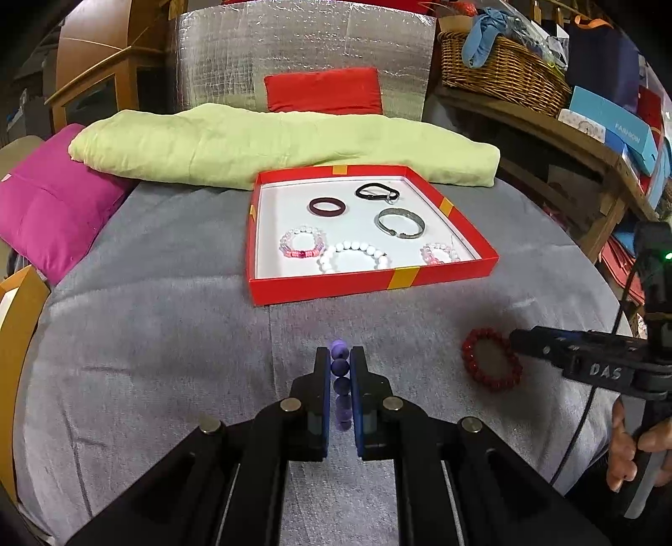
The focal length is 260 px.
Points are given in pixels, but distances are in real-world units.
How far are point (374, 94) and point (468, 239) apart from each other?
776mm

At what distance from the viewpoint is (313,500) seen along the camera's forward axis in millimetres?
121

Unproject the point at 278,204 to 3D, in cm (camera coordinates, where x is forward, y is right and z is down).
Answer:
(34.9, -8.2, -12.0)

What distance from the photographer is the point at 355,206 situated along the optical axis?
351 mm

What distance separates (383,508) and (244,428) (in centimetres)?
12.0

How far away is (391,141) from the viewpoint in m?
0.443

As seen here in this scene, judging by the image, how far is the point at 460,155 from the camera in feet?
1.443

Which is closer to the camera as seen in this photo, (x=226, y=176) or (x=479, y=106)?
(x=226, y=176)

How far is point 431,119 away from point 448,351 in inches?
43.73

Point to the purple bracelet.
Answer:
(340,378)

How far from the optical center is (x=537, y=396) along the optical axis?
0.164 metres

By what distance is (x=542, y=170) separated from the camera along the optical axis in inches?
25.84

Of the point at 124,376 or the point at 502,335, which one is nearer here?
the point at 124,376

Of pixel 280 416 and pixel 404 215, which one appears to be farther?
pixel 404 215

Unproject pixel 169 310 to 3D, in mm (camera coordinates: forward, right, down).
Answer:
(213, -161, 21)

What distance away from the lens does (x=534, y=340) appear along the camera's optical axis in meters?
0.151

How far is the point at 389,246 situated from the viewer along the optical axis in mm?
286

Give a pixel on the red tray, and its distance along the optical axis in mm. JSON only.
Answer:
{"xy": [378, 284], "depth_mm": 233}

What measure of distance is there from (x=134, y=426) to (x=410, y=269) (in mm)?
271
